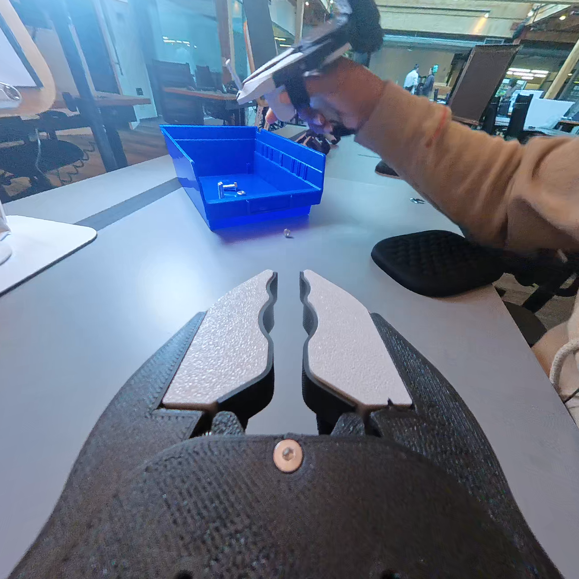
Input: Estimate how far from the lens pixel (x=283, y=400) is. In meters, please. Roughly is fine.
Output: around 0.19 m
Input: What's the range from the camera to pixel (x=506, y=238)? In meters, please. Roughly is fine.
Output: around 0.34 m
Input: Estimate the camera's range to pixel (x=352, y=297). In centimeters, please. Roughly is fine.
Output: around 10 cm
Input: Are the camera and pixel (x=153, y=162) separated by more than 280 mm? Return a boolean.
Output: true
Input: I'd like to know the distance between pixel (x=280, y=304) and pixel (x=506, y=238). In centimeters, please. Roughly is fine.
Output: around 33 cm
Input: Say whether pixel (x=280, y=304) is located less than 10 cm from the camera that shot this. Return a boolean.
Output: false
